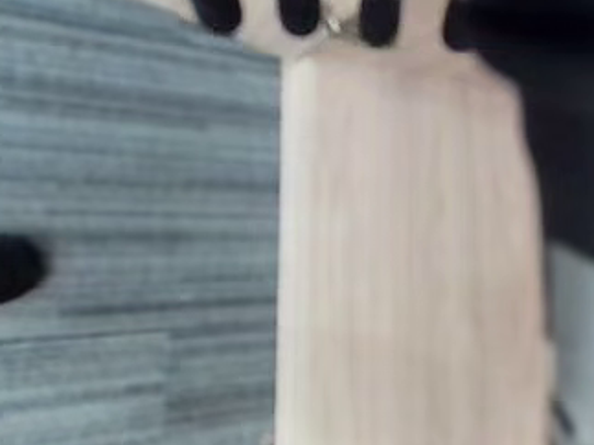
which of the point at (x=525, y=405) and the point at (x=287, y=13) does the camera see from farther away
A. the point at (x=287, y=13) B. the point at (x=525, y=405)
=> B.
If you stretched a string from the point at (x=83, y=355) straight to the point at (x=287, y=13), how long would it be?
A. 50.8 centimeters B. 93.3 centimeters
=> A.
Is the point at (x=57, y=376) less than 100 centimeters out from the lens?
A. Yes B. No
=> A.
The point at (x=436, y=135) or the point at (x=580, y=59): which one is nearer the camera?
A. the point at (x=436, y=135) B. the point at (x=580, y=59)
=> B.
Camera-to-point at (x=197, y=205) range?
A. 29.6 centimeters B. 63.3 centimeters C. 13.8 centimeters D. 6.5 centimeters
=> B.
